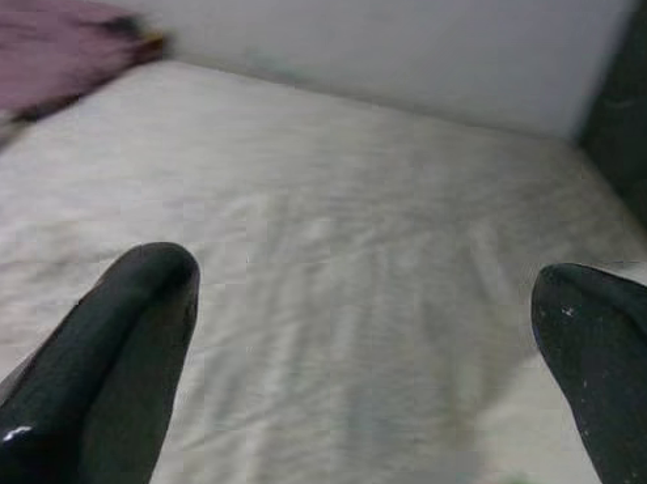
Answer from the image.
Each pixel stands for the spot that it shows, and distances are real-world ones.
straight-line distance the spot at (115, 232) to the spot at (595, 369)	0.71 m
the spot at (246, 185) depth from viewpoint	0.88 m
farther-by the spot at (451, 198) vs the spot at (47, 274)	0.34 m
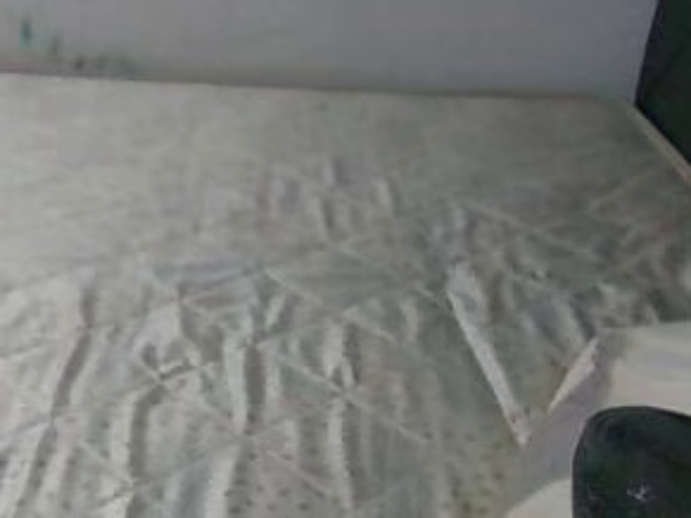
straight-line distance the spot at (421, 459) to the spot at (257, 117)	0.68 m
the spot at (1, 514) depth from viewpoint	0.58 m
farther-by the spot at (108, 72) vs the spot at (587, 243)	0.37 m
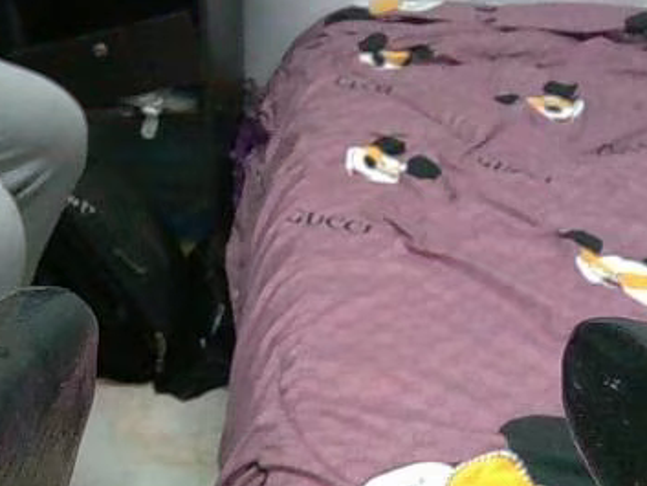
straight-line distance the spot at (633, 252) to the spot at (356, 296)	0.31 m
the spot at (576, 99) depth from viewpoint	1.16 m
